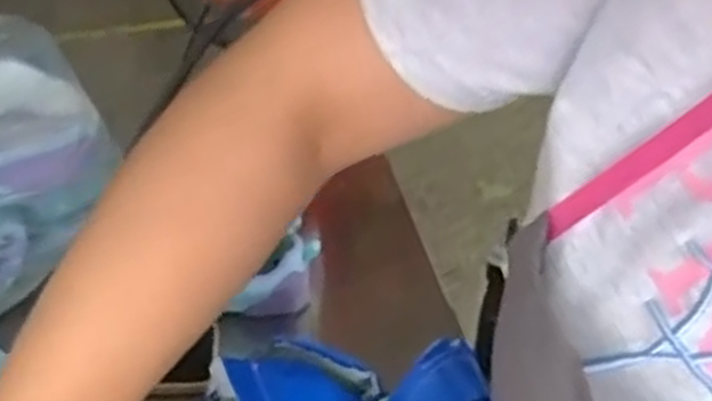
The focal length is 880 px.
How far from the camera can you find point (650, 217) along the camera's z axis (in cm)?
25.4

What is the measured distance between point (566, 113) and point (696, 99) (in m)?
0.038

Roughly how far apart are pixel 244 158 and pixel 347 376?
0.867ft

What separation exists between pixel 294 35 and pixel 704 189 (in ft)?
0.484

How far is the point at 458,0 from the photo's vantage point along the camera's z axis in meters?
0.289

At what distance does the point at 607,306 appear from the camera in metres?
0.253

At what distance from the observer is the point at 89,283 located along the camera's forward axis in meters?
0.307

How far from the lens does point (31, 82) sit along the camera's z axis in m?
0.818

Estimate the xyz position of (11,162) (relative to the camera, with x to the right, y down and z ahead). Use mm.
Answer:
(-303, -35, 742)

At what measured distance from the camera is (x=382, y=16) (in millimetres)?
306

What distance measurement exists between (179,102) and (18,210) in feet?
1.538

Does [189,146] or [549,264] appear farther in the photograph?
[189,146]

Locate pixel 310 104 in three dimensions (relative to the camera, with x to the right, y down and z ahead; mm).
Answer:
(-17, -34, 321)

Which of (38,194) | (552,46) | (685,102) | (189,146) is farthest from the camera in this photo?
(38,194)

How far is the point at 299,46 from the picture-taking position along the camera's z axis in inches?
12.69

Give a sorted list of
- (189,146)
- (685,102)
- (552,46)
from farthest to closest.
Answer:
1. (189,146)
2. (552,46)
3. (685,102)

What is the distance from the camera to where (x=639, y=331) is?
244mm

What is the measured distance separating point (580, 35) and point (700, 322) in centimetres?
9.8

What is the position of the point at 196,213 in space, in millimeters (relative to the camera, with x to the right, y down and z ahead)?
(-58, 4, 316)

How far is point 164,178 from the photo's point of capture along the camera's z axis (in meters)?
0.322

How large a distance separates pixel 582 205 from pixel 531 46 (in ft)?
0.178

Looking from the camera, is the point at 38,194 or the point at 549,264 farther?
the point at 38,194
